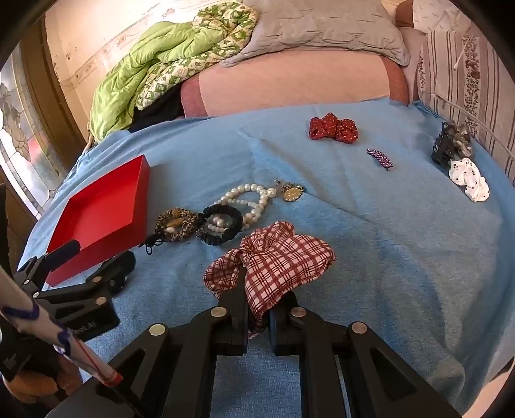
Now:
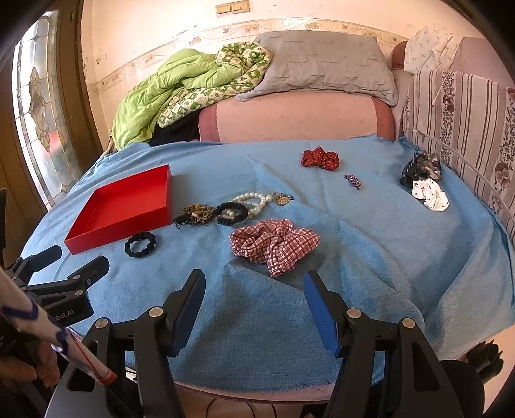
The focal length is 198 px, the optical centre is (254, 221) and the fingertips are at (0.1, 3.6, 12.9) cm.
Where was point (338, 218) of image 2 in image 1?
[375, 226]
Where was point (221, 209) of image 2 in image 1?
[205, 217]
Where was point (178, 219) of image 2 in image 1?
[149, 238]
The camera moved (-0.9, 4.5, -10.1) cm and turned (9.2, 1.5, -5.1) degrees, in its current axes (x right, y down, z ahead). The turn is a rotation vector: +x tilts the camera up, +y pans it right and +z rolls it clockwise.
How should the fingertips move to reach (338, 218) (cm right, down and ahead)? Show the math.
In image 1: (375, 226)
Lens distortion: large, but it has little effect on this depth
Without the rotation = (375, 226) rotated by (-9.2, -1.5, 5.1) degrees = (368, 269)
Parallax in y = 269 - 218 = 51 px
Pixels from centre = 269 - 221 = 48 px
Depth = (focal length * move down - pixels from centre * move ahead) / parallax = (198 * 4.5 - 48 * (-10.1)) / 51 = (891 - (-484.8)) / 51 = 1375.8 / 51 = 27.0 cm
Right of the camera ~ 12.3 cm
Down from the camera ~ -0.4 cm
Offset = (right, down, depth) - fingertips = (12.3, -0.4, 27.0) - (0.1, 3.6, 12.9) = (12.2, -4.0, 14.1) cm
Between the fingers? no
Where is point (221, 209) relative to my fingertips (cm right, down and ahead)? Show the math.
In image 1: (205, 217)
Lens distortion: small
Without the rotation = (205, 217) rotated by (-9.2, -1.5, 5.1) degrees = (198, 244)
Parallax in y = 244 - 209 = 35 px
Pixels from centre = 244 - 221 = 23 px
Depth = (focal length * move down - pixels from centre * move ahead) / parallax = (198 * 4.5 - 23 * (-10.1)) / 35 = (891 - (-232.3)) / 35 = 1123.3 / 35 = 32.1 cm
Right of the camera = (x - centre x) * depth / focal length = (221 - 254) * 32.1 / 198 = -5.3 cm
Down from the camera = (y - centre y) * depth / focal length = (209 - 221) * 32.1 / 198 = -1.9 cm
Offset = (right, down, depth) - fingertips = (-5.3, -1.9, 32.1) - (0.1, 3.6, 12.9) = (-5.4, -5.5, 19.2) cm
Between the fingers? no
